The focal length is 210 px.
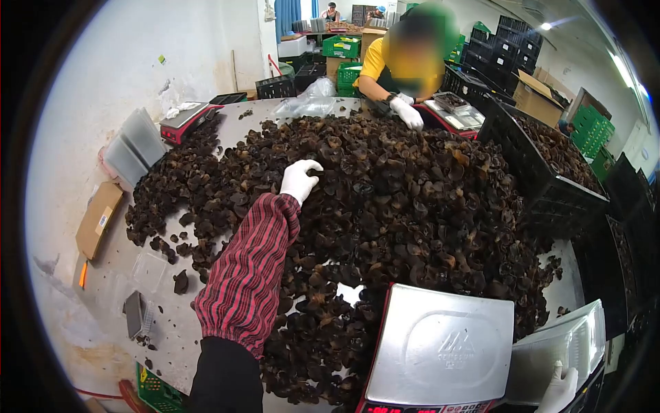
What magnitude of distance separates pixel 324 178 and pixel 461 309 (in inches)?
15.90

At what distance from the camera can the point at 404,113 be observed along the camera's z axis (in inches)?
29.41

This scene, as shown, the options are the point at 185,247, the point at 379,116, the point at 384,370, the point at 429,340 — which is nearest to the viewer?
the point at 384,370

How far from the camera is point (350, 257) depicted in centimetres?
48.2

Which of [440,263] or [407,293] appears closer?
[407,293]

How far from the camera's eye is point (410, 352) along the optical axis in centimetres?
29.5

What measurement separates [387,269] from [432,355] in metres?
0.204

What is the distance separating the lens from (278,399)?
0.974ft

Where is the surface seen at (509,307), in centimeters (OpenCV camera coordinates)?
(35.2, 19.8, 33.1)

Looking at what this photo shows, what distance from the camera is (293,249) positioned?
1.544ft

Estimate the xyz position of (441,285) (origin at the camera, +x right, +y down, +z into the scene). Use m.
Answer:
(0.205, 0.151, 0.417)

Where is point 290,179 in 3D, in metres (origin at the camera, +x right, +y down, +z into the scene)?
(-0.114, -0.074, 0.400)

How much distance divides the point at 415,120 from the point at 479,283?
2.095 ft

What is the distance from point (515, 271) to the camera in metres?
0.395

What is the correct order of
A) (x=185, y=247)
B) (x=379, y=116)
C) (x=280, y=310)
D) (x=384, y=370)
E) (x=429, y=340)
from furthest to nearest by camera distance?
1. (x=379, y=116)
2. (x=185, y=247)
3. (x=280, y=310)
4. (x=429, y=340)
5. (x=384, y=370)

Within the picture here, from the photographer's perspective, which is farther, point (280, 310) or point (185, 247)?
point (185, 247)

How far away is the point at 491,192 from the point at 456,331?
30.9 centimetres

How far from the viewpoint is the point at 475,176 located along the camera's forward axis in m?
0.408

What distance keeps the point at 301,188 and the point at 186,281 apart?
40.7cm

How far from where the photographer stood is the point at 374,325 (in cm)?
37.6

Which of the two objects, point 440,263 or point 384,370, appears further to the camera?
point 440,263

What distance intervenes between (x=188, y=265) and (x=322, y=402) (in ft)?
1.620

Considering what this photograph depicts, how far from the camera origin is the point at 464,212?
0.406 metres
